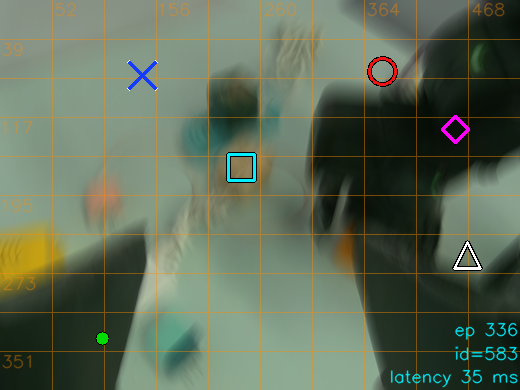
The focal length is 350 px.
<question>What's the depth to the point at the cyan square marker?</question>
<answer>~0.45 meters</answer>
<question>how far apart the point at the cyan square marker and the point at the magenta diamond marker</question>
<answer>~0.27 meters</answer>
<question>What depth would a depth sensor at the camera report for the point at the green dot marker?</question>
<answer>~0.10 meters</answer>
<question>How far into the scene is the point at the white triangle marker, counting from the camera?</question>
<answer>~0.47 meters</answer>
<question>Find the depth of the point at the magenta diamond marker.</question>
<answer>~0.22 meters</answer>
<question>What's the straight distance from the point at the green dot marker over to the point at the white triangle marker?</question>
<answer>~0.49 meters</answer>
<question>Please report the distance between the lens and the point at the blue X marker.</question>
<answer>~0.62 meters</answer>
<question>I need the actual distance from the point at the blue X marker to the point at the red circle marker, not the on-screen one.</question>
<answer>~0.45 meters</answer>
